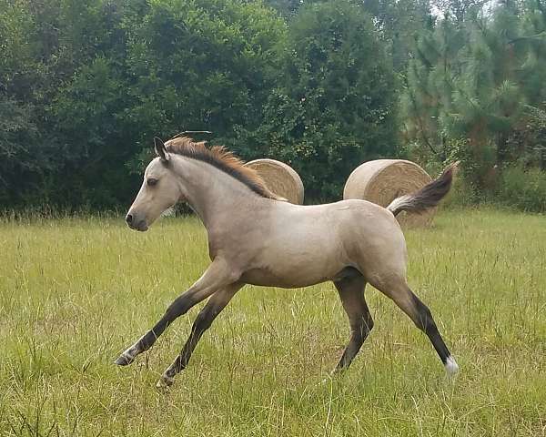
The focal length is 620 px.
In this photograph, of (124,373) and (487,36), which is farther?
(487,36)

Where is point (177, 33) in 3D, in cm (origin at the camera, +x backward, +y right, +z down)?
(-1541, -237, -461)

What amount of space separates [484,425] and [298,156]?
1232 cm

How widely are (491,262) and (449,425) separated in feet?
15.9

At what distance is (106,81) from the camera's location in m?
14.7

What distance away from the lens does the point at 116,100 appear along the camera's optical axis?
49.5 ft

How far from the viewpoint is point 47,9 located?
15547mm

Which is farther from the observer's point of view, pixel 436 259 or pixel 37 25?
pixel 37 25

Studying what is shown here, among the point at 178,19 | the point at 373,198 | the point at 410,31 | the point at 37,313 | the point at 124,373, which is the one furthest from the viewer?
the point at 410,31

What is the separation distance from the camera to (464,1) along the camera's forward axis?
40.6 m

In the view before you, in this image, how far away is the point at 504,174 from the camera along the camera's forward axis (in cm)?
1706

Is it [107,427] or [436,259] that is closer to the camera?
[107,427]

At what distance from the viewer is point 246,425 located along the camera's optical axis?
10.6 feet

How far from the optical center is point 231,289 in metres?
4.09

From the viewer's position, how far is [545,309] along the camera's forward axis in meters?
5.30

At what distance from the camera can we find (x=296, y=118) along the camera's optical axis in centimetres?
1533

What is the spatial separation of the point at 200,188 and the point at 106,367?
1327 mm

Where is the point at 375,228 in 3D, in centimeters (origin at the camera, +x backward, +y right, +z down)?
(-410, 68, 7)

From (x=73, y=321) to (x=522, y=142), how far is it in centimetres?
1543

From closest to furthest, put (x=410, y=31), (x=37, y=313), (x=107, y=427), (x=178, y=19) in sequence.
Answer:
(x=107, y=427) → (x=37, y=313) → (x=178, y=19) → (x=410, y=31)

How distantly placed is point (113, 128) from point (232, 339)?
11458 mm

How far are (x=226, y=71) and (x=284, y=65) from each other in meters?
1.57

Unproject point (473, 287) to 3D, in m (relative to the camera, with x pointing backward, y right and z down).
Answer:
(-6.10, 1.98, 0.68)
